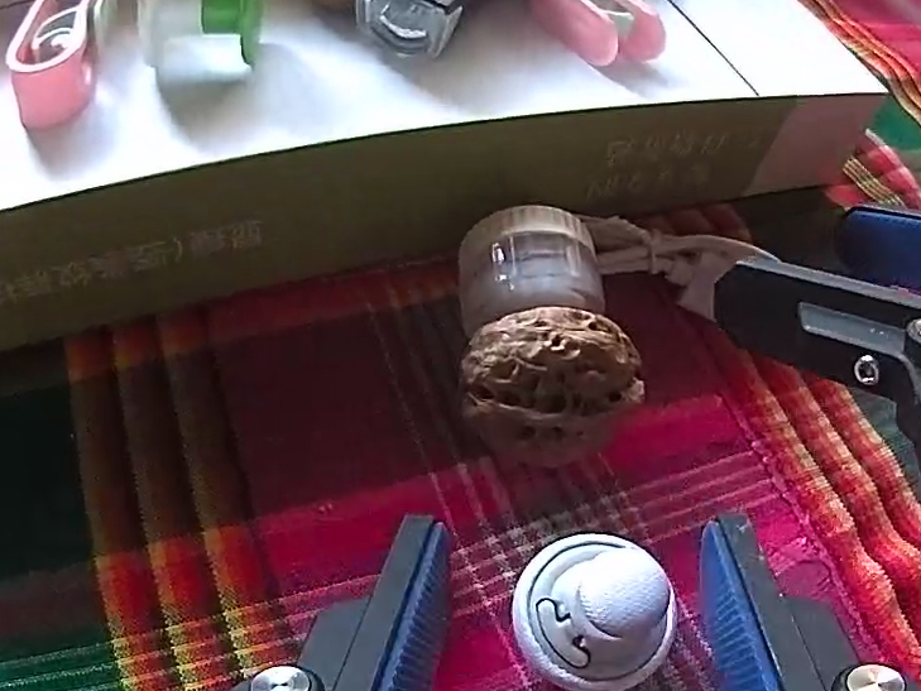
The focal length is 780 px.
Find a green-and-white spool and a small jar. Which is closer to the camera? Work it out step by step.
Green-and-white spool: pixel (201, 18), depth ~ 17.1 cm
Small jar: pixel (529, 268), depth ~ 13.9 cm
Depths: 13.9 < 17.1
Closer: small jar
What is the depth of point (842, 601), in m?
0.139
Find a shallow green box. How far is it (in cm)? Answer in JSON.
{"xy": [321, 250], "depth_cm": 14.7}
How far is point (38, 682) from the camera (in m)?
0.095
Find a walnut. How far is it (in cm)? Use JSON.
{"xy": [551, 384], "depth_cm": 12.6}
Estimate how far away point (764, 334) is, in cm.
14.6
